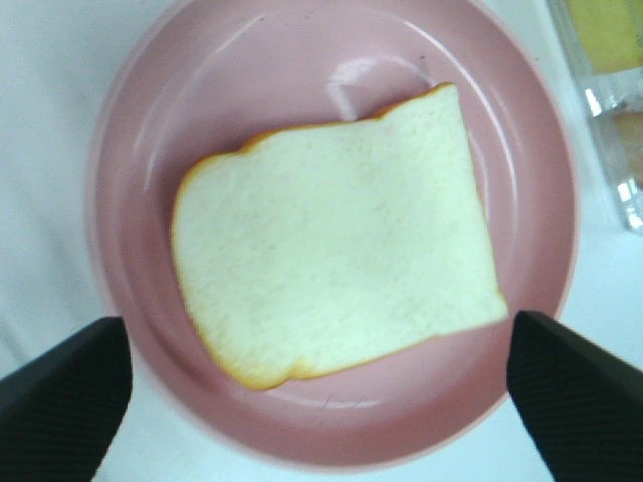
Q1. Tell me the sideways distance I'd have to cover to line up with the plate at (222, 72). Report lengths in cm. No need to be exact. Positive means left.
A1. 4

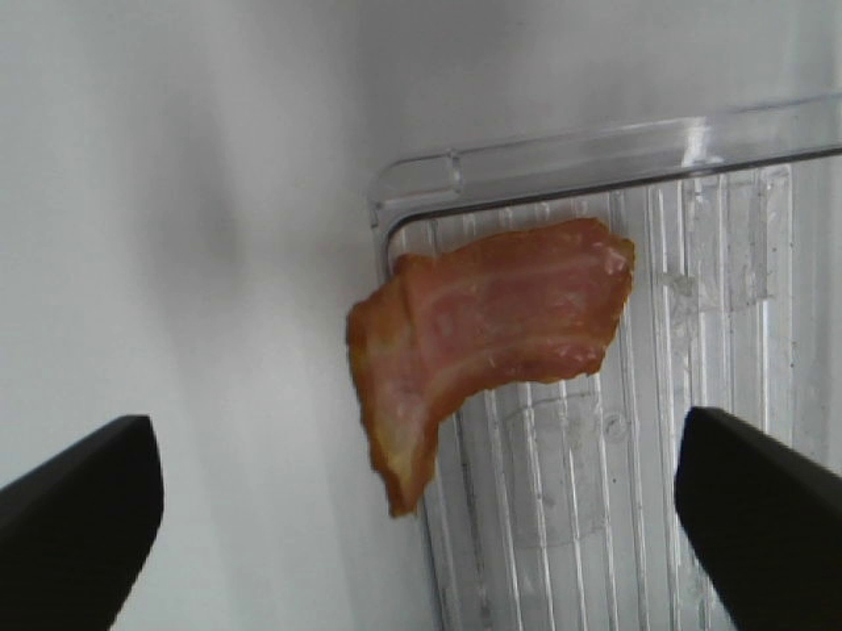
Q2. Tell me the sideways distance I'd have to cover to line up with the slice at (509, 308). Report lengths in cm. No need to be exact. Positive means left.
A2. -3

